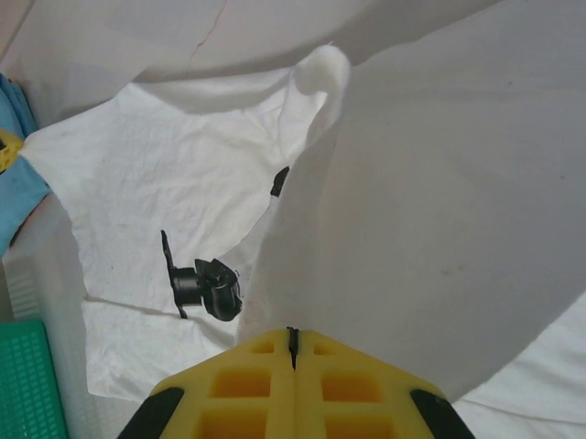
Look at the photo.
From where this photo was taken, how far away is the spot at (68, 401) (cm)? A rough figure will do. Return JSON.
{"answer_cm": 57}
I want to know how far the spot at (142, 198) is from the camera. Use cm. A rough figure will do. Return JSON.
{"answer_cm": 39}
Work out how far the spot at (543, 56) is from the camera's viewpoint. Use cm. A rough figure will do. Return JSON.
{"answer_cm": 18}
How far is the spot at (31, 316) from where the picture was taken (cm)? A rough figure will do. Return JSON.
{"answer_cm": 63}
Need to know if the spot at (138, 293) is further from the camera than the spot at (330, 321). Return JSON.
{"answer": true}
